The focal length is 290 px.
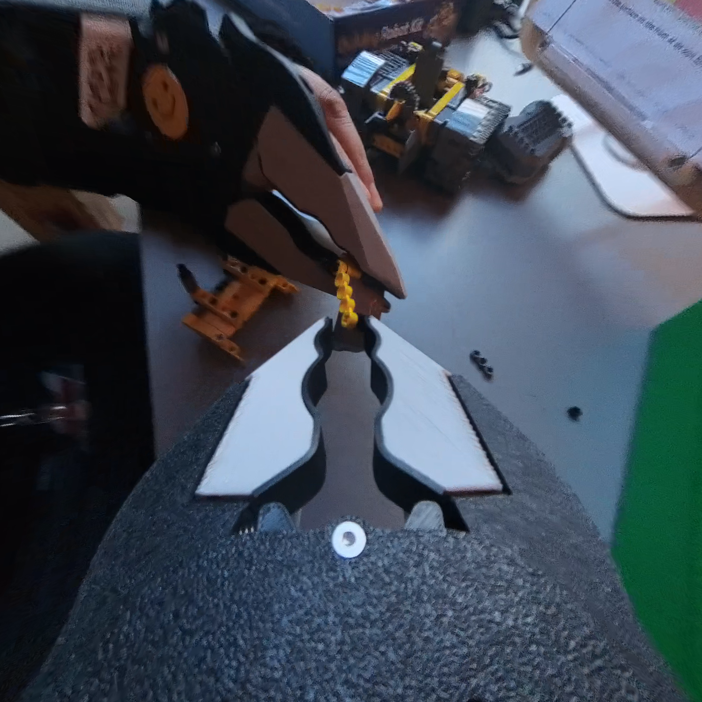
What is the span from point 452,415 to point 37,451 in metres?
0.329

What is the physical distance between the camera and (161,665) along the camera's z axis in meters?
0.039

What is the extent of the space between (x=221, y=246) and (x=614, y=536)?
11.93 inches

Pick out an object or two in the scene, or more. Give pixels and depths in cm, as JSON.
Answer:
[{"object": "yellow part-built assembly", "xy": [231, 304], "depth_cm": 21.2}, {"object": "built model vehicle", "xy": [437, 114], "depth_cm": 26.4}, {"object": "green bin", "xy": [676, 456], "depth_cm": 17.9}, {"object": "yellow beam", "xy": [344, 300], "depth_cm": 13.9}, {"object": "dark table", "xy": [513, 285], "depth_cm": 27.0}]

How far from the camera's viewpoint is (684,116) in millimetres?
248

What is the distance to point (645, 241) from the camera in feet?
1.026

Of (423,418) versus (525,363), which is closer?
(423,418)

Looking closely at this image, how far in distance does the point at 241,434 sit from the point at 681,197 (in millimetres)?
399

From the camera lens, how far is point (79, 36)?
0.103 m

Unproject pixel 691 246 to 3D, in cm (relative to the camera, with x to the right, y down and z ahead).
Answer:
(36.6, -11.3, 31.7)

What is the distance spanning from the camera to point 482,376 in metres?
0.229

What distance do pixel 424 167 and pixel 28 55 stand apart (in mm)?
290

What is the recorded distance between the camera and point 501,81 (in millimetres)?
424

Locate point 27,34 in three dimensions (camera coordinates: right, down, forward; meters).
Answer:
(-0.098, -0.095, 0.089)

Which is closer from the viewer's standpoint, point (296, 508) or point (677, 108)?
point (296, 508)

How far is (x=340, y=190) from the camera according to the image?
132 millimetres

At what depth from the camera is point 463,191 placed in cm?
31.7

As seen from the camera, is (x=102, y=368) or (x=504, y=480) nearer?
(x=504, y=480)
